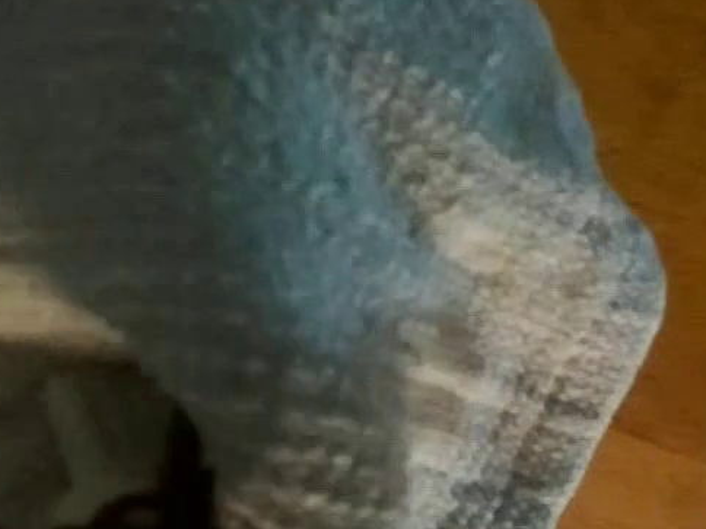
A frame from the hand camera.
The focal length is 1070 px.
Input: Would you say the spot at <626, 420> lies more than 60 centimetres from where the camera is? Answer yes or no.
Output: No.
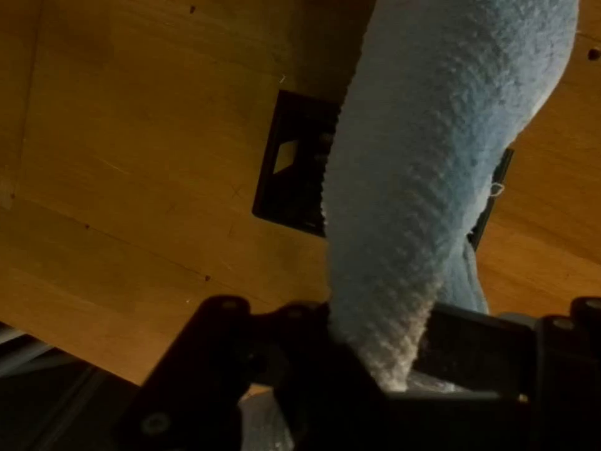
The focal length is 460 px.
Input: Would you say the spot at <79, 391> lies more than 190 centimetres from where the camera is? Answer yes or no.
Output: No.
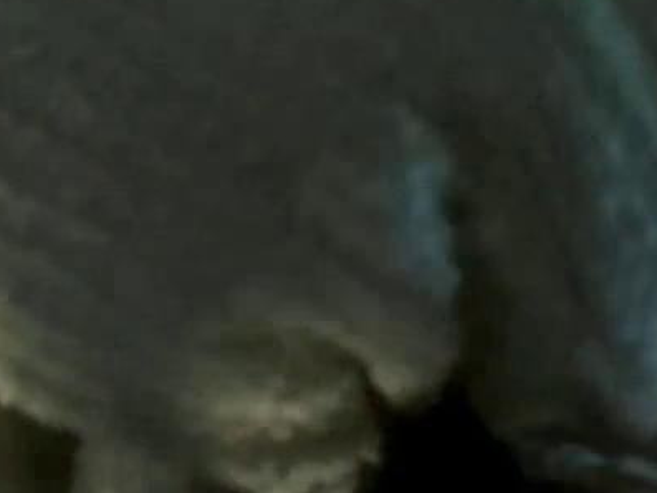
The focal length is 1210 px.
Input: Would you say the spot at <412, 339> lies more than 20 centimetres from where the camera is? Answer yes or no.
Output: No.
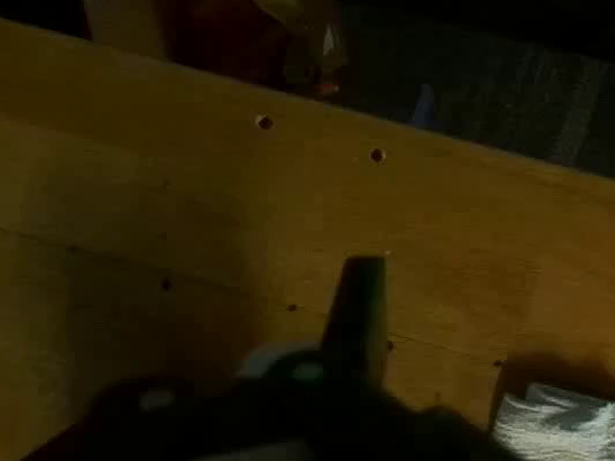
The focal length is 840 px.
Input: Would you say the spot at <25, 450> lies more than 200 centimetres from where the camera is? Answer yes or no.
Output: No.
